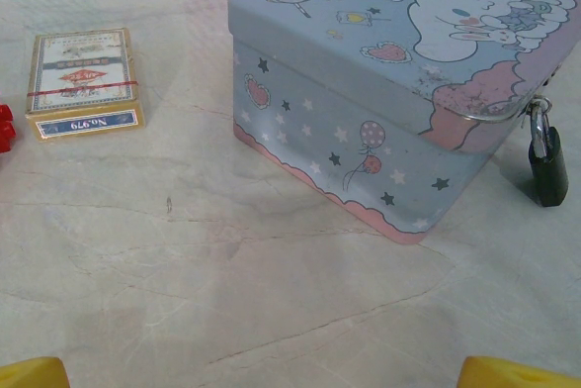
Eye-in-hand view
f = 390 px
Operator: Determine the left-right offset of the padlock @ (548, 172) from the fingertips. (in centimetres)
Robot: 14.3 right
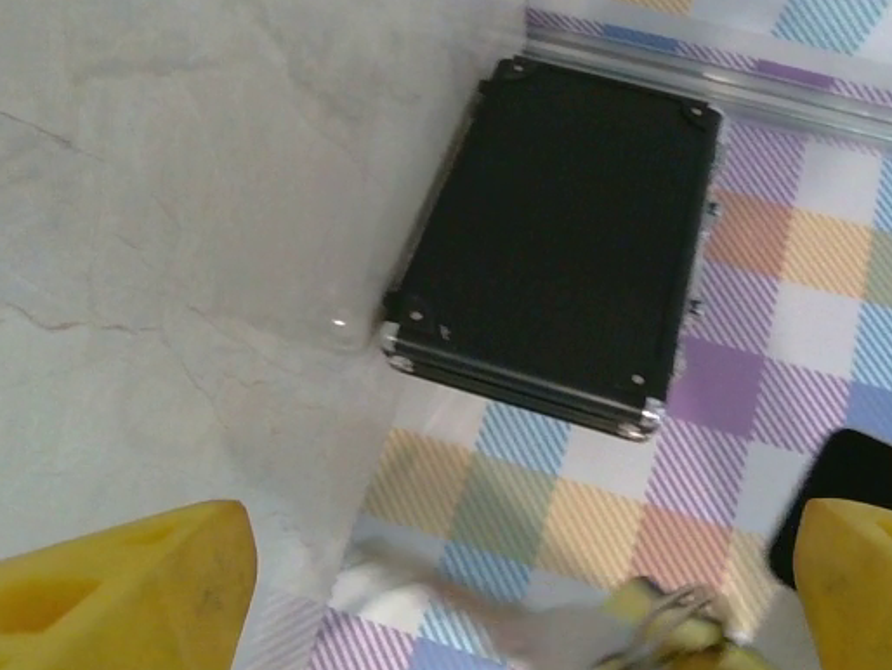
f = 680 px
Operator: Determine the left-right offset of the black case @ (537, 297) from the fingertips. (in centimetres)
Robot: 1.4 right
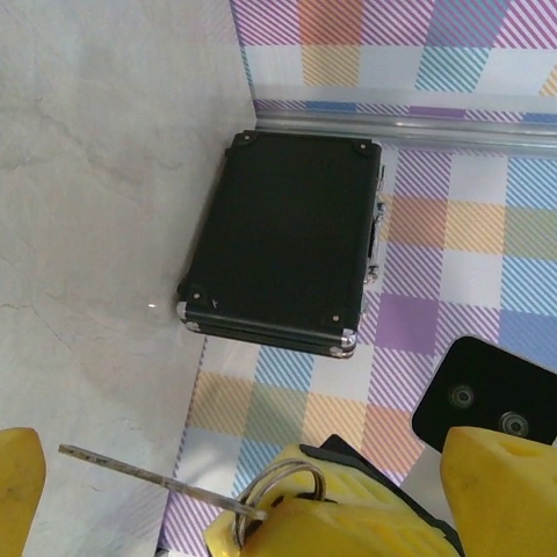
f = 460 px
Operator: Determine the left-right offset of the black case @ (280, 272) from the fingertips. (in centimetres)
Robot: 4.8 right
